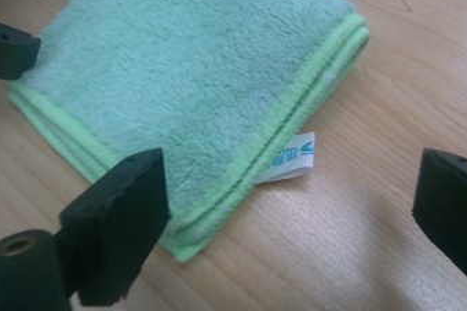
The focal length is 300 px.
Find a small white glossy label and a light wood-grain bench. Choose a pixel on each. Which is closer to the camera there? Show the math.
Small white glossy label: pixel (292, 158), depth ≈ 11.7 cm
Light wood-grain bench: pixel (413, 63), depth ≈ 14.7 cm
Comparison: 11.7 < 14.7
Answer: small white glossy label
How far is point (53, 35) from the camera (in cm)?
13.7
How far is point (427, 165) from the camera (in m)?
0.085
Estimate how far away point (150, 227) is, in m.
0.078
